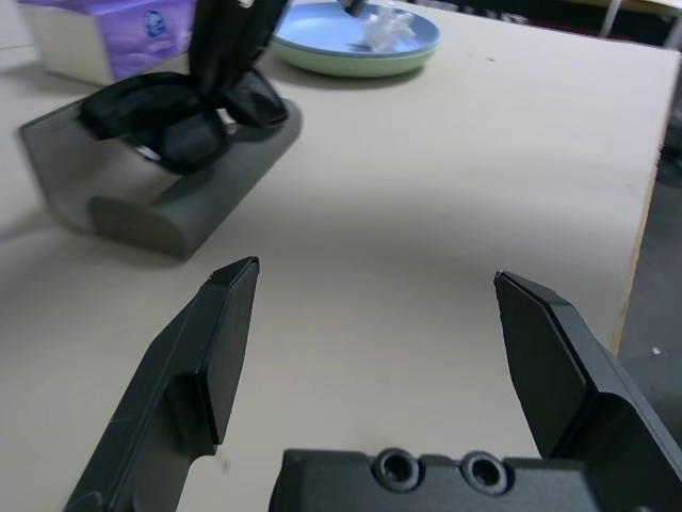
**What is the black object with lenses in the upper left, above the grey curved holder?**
It is a pair of dark sunglasses.

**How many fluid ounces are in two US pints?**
Two US pints contain 32 US fluid ounces.

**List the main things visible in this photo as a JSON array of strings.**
["sunglasses", "grey curved holder", "blue plate", "green plate", "clear crumpled plastic", "purple and white package", "table", "black gripper jaws"]

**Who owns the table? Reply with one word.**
Unknown

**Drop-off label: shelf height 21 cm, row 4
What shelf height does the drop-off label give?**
The label gives a shelf height of 21 cm.

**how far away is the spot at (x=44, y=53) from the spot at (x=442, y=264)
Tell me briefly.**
About 399 millimetres.

